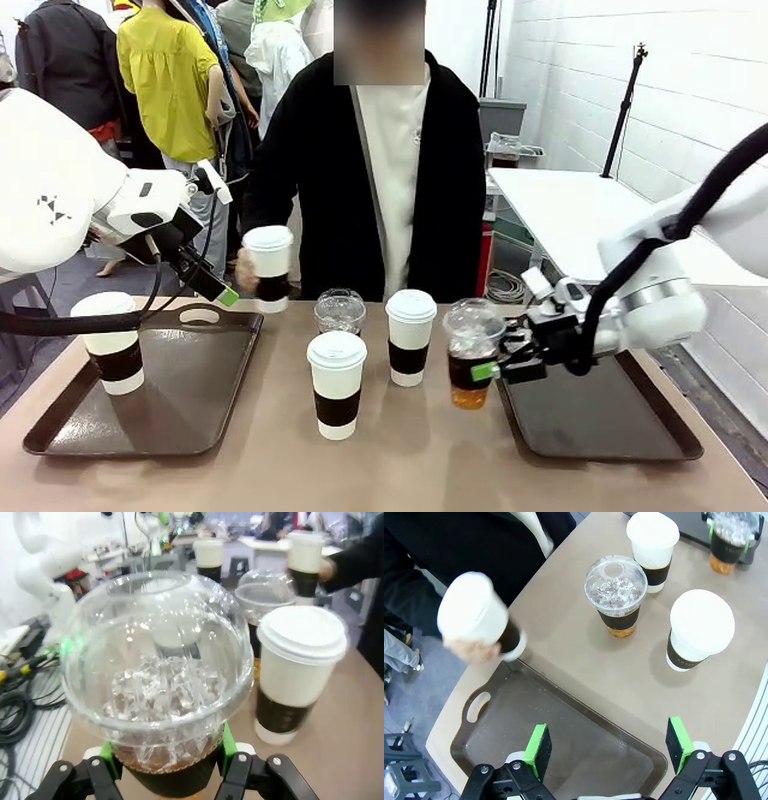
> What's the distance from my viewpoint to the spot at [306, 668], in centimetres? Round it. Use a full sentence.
The photo places the spot at [306, 668] at a depth of 17 centimetres.
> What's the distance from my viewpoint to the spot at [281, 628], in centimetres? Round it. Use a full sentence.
The photo places the spot at [281, 628] at a depth of 18 centimetres.
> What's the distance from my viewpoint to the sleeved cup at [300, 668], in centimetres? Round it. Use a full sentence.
The photo places the sleeved cup at [300, 668] at a depth of 17 centimetres.
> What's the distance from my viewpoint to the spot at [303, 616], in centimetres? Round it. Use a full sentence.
The photo places the spot at [303, 616] at a depth of 19 centimetres.
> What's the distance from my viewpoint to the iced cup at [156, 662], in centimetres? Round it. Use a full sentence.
The photo places the iced cup at [156, 662] at a depth of 8 centimetres.
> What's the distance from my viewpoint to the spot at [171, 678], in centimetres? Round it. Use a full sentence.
The photo places the spot at [171, 678] at a depth of 7 centimetres.
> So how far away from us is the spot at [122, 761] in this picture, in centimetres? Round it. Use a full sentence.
The spot at [122, 761] sits 9 centimetres from the camera.
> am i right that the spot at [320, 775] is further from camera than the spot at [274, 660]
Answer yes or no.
Yes
